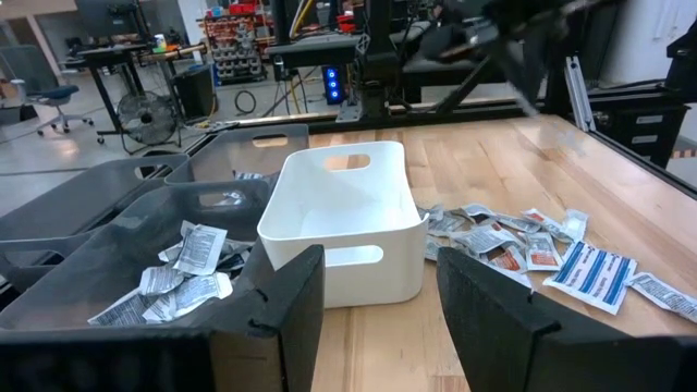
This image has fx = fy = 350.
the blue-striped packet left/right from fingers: 20.6 centimetres to the right.
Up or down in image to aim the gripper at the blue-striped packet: Down.
